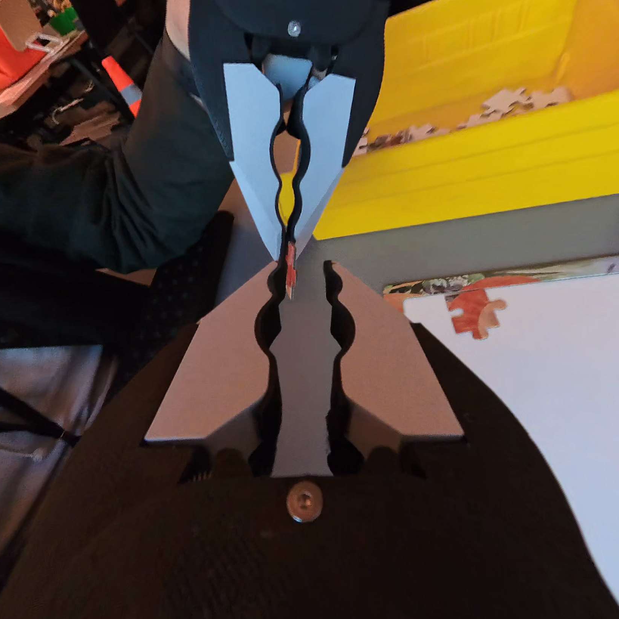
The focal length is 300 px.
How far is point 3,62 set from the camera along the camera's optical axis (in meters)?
1.84

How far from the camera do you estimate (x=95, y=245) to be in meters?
0.33

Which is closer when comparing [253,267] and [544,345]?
[544,345]

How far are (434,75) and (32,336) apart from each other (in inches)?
20.15

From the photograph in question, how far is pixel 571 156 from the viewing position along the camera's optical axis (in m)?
0.21

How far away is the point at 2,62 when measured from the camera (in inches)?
72.14

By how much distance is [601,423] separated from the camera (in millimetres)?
185

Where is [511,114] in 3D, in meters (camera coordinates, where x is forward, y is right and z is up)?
(0.310, 0.215, 0.210)

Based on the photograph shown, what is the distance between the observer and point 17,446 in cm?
28.9

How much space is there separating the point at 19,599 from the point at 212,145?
0.970ft

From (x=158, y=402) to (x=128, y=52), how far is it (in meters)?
2.83

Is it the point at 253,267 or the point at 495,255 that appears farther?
the point at 253,267

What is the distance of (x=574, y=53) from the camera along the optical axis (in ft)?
0.92

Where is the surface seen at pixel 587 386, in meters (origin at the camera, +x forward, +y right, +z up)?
(0.195, 0.175, -0.047)

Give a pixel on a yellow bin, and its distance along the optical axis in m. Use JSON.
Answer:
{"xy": [497, 170], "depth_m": 0.223}

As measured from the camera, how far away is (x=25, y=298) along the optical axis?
297 millimetres

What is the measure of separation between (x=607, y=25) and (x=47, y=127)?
371.5cm

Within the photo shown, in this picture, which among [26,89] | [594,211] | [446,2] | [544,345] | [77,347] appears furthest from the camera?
[26,89]
